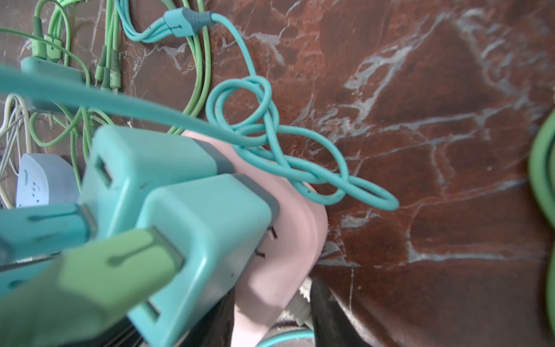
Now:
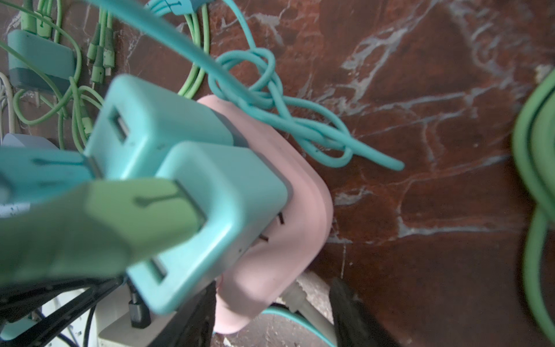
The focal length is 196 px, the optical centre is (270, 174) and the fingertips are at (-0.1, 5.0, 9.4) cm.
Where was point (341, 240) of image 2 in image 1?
[348, 263]
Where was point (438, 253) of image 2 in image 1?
[451, 280]
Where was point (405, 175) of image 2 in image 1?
[413, 199]
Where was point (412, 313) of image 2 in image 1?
[425, 340]
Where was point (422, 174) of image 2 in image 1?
[432, 198]
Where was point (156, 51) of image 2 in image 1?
[160, 72]
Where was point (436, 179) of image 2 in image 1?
[446, 203]
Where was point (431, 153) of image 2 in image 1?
[440, 176]
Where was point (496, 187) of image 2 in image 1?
[512, 213]
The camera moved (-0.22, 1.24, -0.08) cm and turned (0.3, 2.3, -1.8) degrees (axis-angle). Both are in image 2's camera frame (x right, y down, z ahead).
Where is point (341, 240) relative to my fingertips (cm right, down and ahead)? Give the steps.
Match in image 1: (348, 263)
Lens distortion: small
With the camera's turn undone = (348, 263) rotated by (-0.3, -2.3, 1.8) degrees = (336, 265)
Parallax in y = 265 - 240 = 25 px
Pixels from centre = 265 - 174 = 91 px
Depth = (focal length * move down - pixels from centre * move ahead) / parallax = (196 * 1.24 - 91 * (-0.08)) / 25 = (243.04 - (-7.28)) / 25 = 250.32 / 25 = 10.0 cm
Right of the camera: about 3.6 cm
Down from the camera: about 3.2 cm
From the fingertips = (right, down, depth) - fingertips = (3.6, 3.2, 10.0) - (-0.1, 5.0, 9.4) = (3.7, -1.8, 0.6) cm
If I closed now, would that point be between the fingertips? maybe
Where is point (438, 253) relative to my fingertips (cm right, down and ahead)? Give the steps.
Match in image 1: (451, 280)
Lens distortion: small
With the camera's turn undone = (451, 280) rotated by (-0.3, -2.3, 1.8) degrees = (434, 283)
Parallax in y = 283 - 253 = 30 px
Pixels from centre = 283 - 174 = 109 px
Depth = (focal length * move down - pixels from centre * move ahead) / parallax = (196 * 1.24 - 109 * (-0.08)) / 30 = (243.04 - (-8.72)) / 30 = 251.76 / 30 = 8.4 cm
Right of the camera: about 7.3 cm
Down from the camera: about 3.2 cm
From the fingertips = (right, down, depth) - fingertips = (7.3, 3.2, 8.4) - (-0.1, 5.0, 9.4) = (7.4, -1.8, -1.0) cm
If I closed now, would that point be between the fingertips? no
